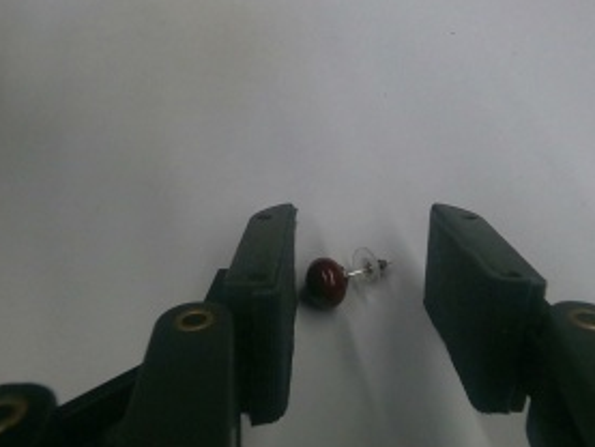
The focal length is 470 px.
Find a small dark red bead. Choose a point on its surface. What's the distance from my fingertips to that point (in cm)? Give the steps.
Where the fingertips would meet: at (347, 239), depth ~ 11.2 cm
Small dark red bead: at (325, 276), depth ~ 10.5 cm
Forward = object depth - fingertip depth = 10.5 - 11.2 = -0.7 cm
Right of the fingertips ~ -0.6 cm
Down from the fingertips ~ 0.8 cm
Straight-line distance = sqrt(forward**2 + right**2 + down**2) = sqrt((-0.7)**2 + (-0.6)**2 + 0.8**2) = 1.2 cm
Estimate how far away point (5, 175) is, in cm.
13.3
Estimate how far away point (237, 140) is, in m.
0.14
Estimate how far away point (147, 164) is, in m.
0.14
